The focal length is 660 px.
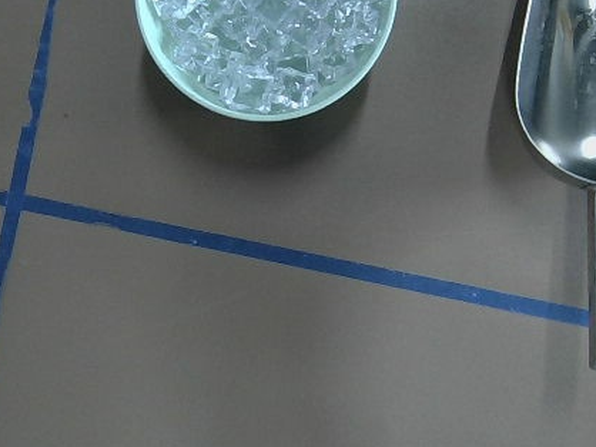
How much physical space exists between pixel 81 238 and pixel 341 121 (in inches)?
6.79

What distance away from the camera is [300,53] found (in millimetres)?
353

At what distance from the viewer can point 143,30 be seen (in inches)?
13.37

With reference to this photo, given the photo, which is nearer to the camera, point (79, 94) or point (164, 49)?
point (164, 49)

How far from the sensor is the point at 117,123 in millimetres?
399

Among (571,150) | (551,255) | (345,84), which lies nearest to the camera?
(345,84)

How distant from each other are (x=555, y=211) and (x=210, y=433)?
24.5cm

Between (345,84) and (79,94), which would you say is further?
(79,94)

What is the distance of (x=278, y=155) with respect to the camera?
0.395m

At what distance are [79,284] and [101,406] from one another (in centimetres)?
7.6

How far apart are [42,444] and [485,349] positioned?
0.275m

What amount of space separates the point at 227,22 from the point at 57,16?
0.117 m

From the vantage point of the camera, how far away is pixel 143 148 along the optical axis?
0.399 meters

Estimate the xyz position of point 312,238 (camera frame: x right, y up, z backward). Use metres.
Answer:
(0.009, -0.009, -0.395)

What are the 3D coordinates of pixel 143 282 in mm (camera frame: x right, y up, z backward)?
(-94, -36, -402)

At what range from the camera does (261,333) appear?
0.399m

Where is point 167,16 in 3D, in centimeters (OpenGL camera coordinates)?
(-7.0, 11.1, -35.0)

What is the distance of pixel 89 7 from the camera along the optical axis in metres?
0.397

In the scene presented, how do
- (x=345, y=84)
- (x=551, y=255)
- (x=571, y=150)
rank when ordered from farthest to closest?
(x=551, y=255)
(x=571, y=150)
(x=345, y=84)

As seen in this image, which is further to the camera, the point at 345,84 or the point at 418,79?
the point at 418,79

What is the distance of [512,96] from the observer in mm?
387

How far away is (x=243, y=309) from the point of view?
0.399 metres

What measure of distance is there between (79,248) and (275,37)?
17.5 cm
